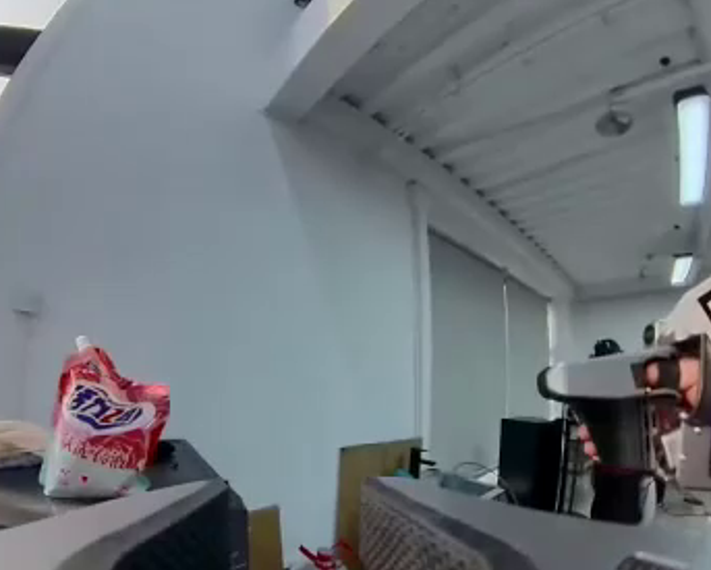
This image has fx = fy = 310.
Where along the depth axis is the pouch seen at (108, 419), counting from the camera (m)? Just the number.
0.4
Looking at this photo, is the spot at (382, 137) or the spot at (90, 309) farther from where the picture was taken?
spot at (382, 137)
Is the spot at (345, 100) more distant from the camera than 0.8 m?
yep
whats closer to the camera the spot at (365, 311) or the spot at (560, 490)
spot at (365, 311)
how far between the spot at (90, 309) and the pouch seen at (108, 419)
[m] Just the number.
0.7
